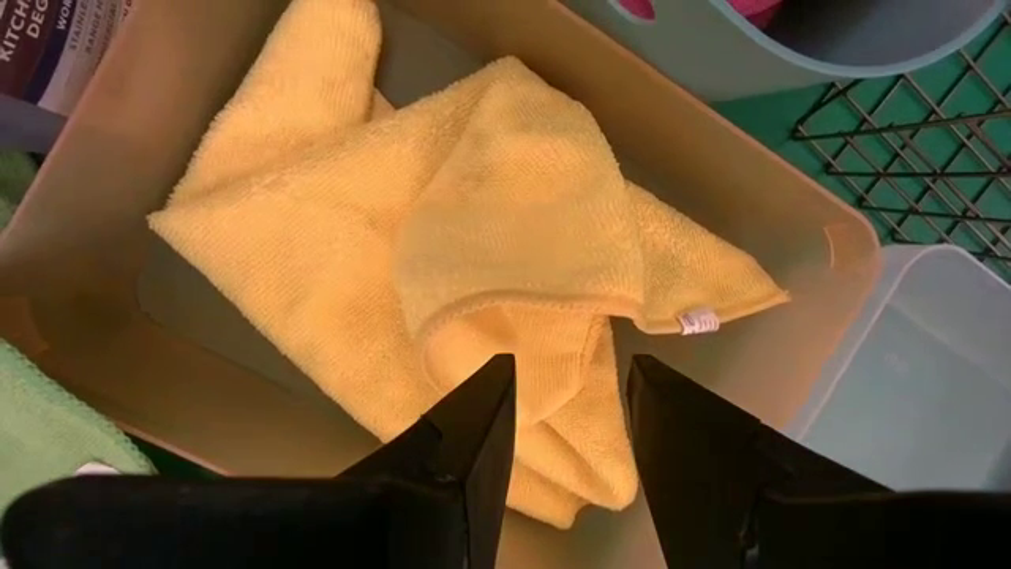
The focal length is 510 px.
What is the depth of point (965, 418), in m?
0.278
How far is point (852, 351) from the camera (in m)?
0.195
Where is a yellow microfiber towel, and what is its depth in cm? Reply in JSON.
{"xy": [427, 236], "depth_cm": 17.8}
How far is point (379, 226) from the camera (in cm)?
20.1
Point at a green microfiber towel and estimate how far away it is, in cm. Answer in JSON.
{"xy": [57, 437], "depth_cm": 16.6}
